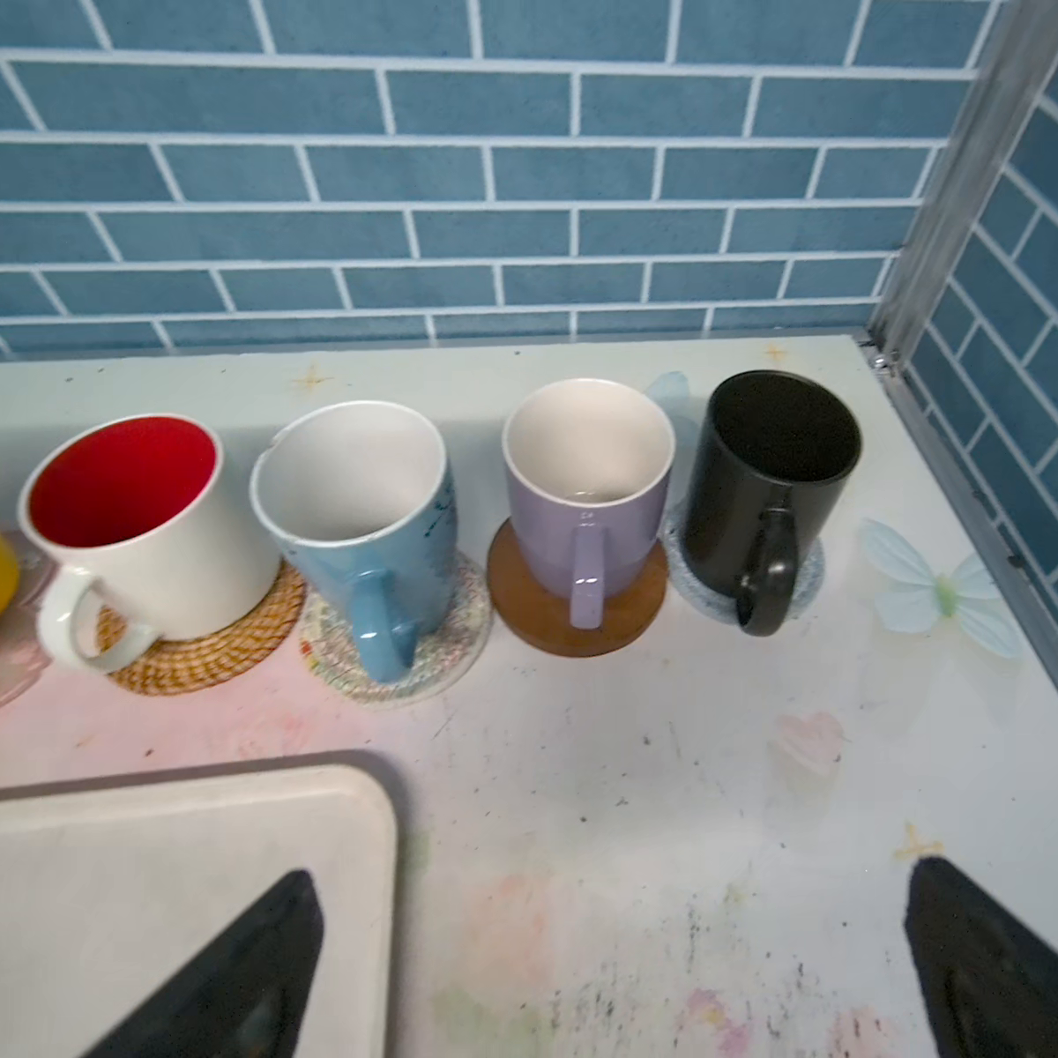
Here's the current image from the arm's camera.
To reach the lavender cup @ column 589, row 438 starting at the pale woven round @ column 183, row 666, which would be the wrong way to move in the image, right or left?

Left.

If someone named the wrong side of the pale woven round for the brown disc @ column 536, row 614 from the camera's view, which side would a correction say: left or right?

Right.

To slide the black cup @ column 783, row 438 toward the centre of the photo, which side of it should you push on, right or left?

Right.

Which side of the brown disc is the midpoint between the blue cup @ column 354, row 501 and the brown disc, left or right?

Left.

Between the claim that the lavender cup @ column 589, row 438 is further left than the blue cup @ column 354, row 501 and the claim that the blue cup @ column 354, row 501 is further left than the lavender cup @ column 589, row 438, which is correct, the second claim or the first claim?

The second claim.

